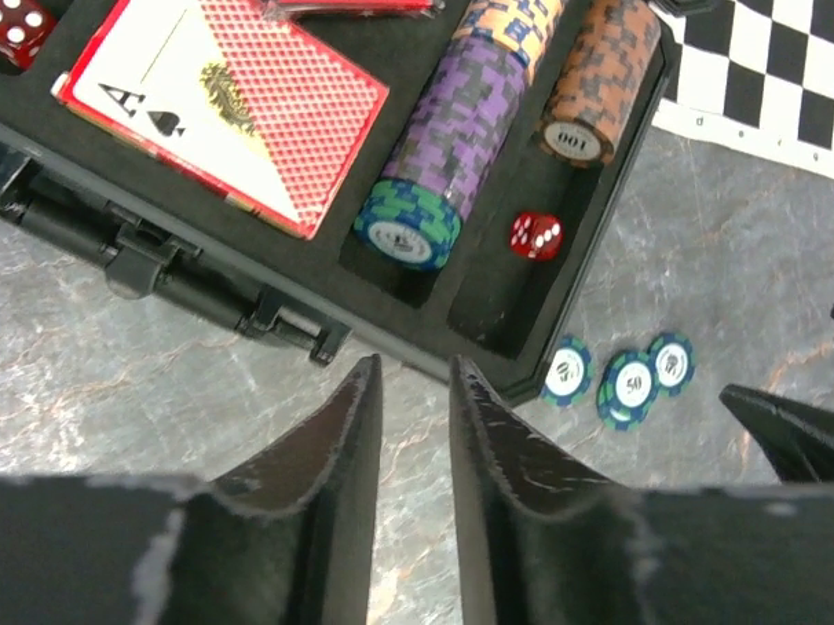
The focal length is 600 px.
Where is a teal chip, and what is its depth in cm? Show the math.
Location: (670, 348)
Opposite edges: (665, 332), (681, 393)
Span in pixels = √((681 − 665)² + (393 − 332)²) = 63 px
True span ≈ 4.1 cm
Distance = focal length × true span ÷ span in pixels = 600 × 4.1 ÷ 63 = 39.0 cm
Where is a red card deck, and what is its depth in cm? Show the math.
Location: (205, 80)
Opposite edges: (180, 167), (265, 19)
Span in pixels = √((265 − 180)² + (167 − 19)²) = 171 px
True span ≈ 6.0 cm
Distance = focal length × true span ÷ span in pixels = 600 × 6.0 ÷ 171 = 21.1 cm
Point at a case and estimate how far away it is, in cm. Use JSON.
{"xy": [295, 291], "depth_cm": 21.7}
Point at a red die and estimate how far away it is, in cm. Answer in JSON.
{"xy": [14, 22], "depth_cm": 18.7}
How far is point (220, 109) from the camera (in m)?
0.199
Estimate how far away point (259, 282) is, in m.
0.220
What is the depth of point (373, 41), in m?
0.229
